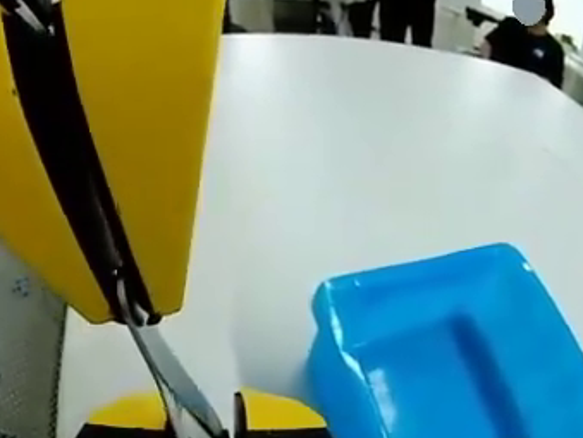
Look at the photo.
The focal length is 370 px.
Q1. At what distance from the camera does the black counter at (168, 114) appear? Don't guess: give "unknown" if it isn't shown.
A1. unknown

Q2. Based on this photo, what's the distance between the spot at (356, 304) and the spot at (219, 146)?
A2. about 20.8 centimetres

Q3. Where in the image do you see a blue container, and how far from the camera (in cm)? Don't guess: give "unknown" if it isn't shown.
A3. (458, 413), 15.3 centimetres

